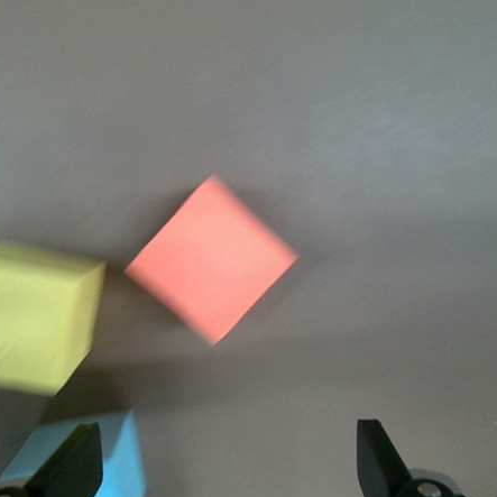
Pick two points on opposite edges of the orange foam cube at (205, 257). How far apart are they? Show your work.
True size ≈ 6.2 cm
Edges: (167, 221), (255, 303)
Apparent size = √((255 − 167)² + (303 − 221)²) = 120 px
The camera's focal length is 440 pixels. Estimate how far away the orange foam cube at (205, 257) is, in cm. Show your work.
Distance = focal length × true size / apparent size = 440 × 6.2 / 120 = 22.7 cm
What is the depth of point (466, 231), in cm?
30.1
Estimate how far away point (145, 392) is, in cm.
28.8
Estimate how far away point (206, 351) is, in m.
0.290
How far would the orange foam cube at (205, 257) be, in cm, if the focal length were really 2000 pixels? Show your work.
Distance = focal length × true size / apparent size = 2000 × 6.2 / 120 = 103.3 cm
